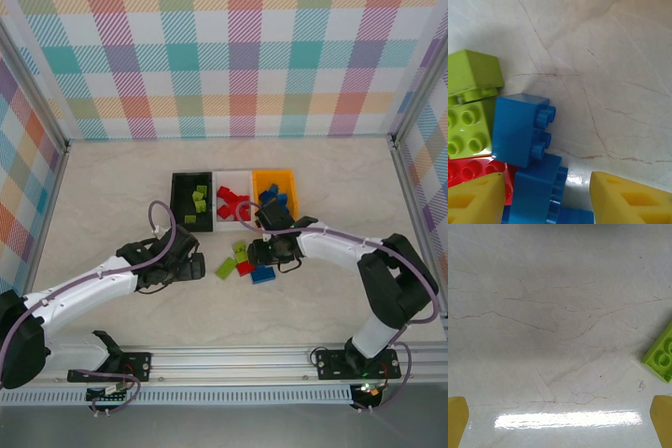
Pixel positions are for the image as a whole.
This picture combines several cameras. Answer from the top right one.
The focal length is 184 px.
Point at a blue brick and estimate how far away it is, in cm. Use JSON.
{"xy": [537, 189], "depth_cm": 8.8}
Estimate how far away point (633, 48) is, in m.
0.10
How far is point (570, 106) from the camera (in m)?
0.11
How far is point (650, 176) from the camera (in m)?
0.10
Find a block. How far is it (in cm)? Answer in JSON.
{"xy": [460, 74], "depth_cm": 8.8}
